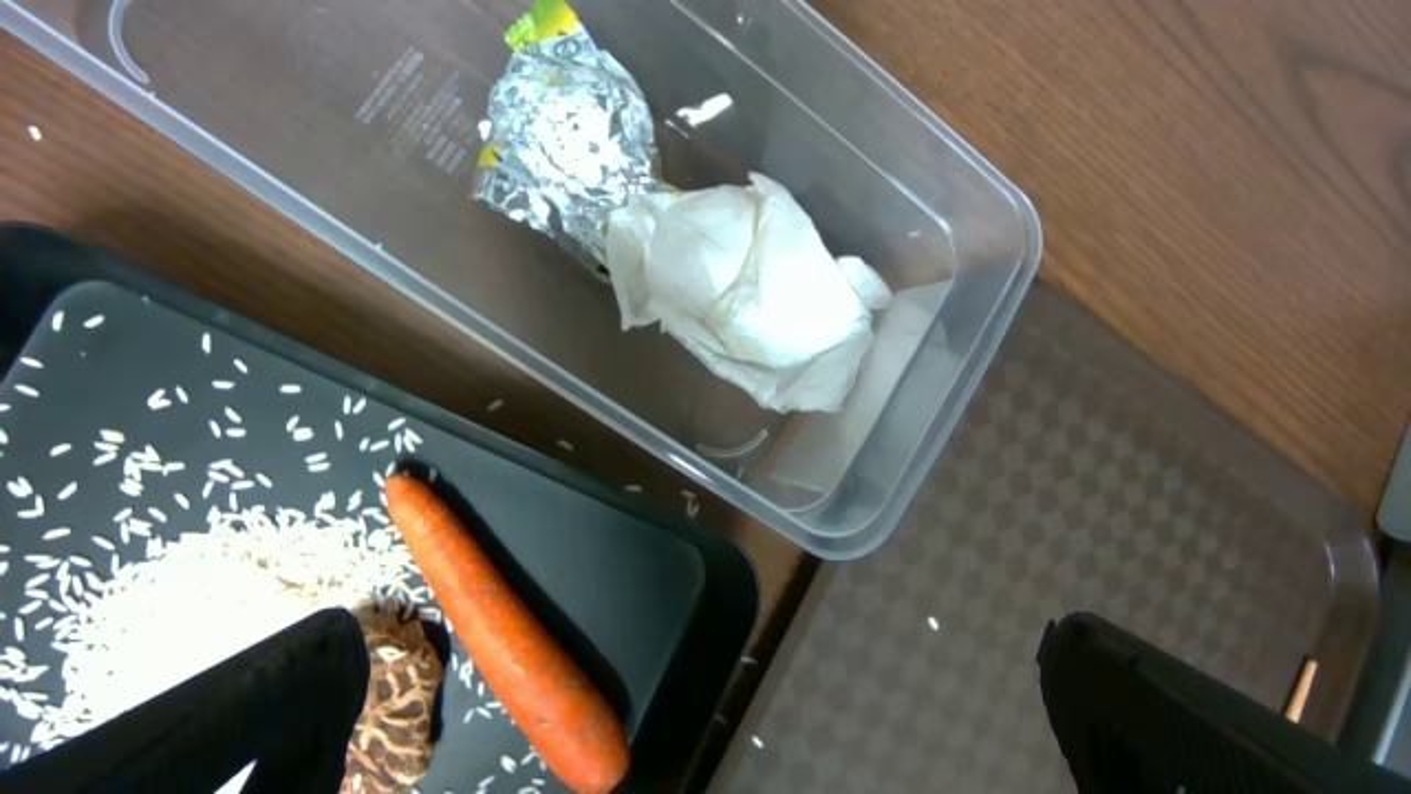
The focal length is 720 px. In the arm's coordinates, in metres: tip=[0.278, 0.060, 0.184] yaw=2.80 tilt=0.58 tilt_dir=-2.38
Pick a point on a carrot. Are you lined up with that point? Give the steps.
Carrot: pixel (552, 698)
Where the gripper would land: (567, 506)
Offset right in the image ≈ -0.007 m
Offset up in the image ≈ -0.065 m
Image right, in the arm's axes = (cos(yaw), sin(yaw)) = (cos(2.80), sin(2.80)) = (-0.942, 0.335)
Image up, in the arm's axes = (-sin(yaw), cos(yaw)) = (-0.335, -0.942)
Move = offset right × image right + offset up × image up = -0.007 × (-0.942, 0.335) + (-0.065) × (-0.335, -0.942) = (0.028, 0.059) m
New position = tip + move = (0.278, 0.060) + (0.028, 0.059) = (0.306, 0.119) m
Distance to move = √(0.028² + 0.059²) = 0.065 m
Lined up (within 0.02 m)? 0.065 ≥ 0.02, so no
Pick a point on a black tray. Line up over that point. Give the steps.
Black tray: pixel (640, 585)
Where the gripper would land: (567, 506)
Offset right in the image ≈ 0.029 m
Offset up in the image ≈ -0.032 m
Image right, in the arm's axes = (cos(yaw), sin(yaw)) = (cos(2.80), sin(2.80)) = (-0.942, 0.335)
Image up, in the arm's axes = (-sin(yaw), cos(yaw)) = (-0.335, -0.942)
Move = offset right × image right + offset up × image up = 0.029 × (-0.942, 0.335) + (-0.032) × (-0.335, -0.942) = (-0.017, 0.040) m
New position = tip + move = (0.278, 0.060) + (-0.017, 0.040) = (0.261, 0.100) m
Distance to move = √((-0.017)² + 0.040²) = 0.043 m
Lined up before the move (within 0.02 m)? 0.043 ≥ 0.02, so no
